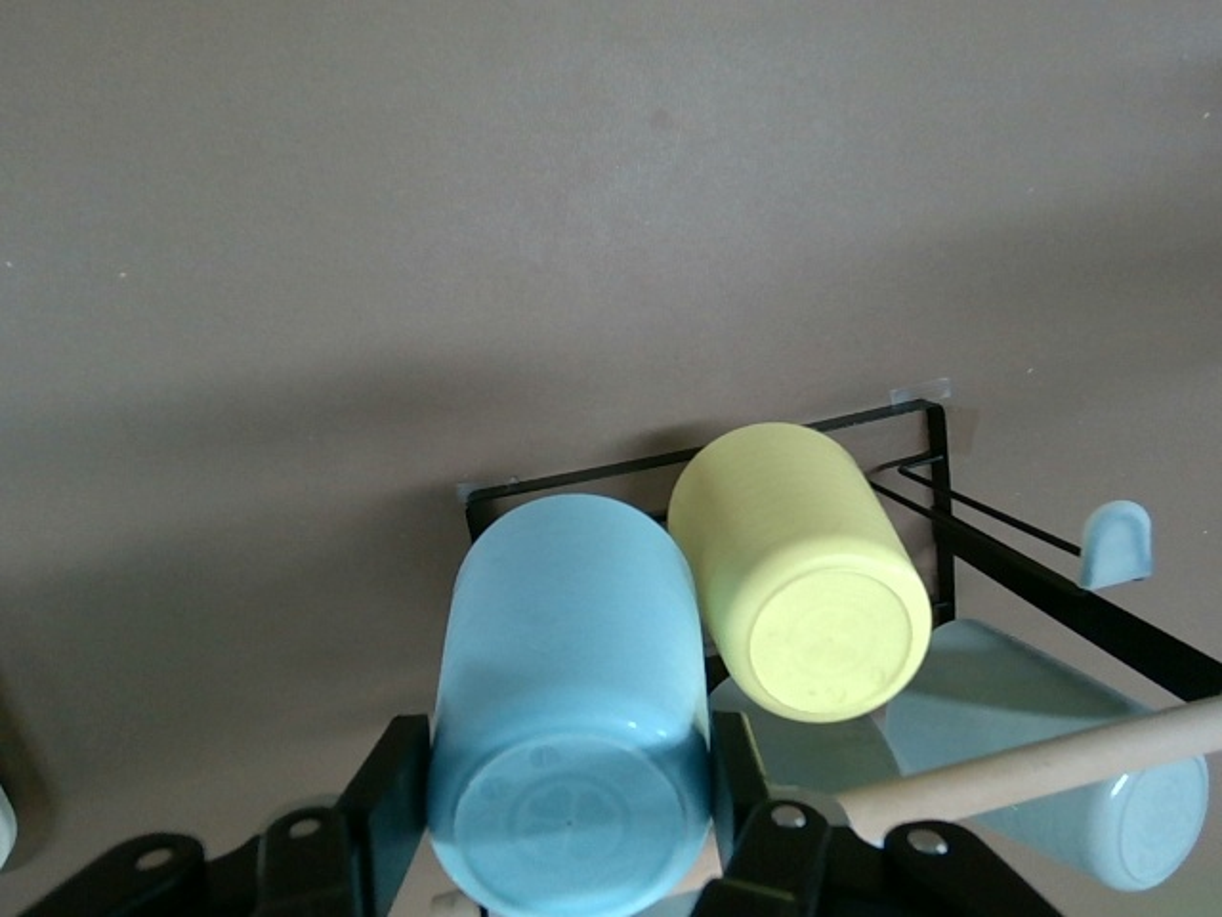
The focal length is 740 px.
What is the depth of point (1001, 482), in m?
0.384
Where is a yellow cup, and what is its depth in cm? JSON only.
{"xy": [806, 575], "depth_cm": 19.4}
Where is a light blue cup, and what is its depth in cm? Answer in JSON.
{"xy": [569, 717], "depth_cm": 13.7}
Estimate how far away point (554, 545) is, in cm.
19.2
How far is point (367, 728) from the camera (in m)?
0.360
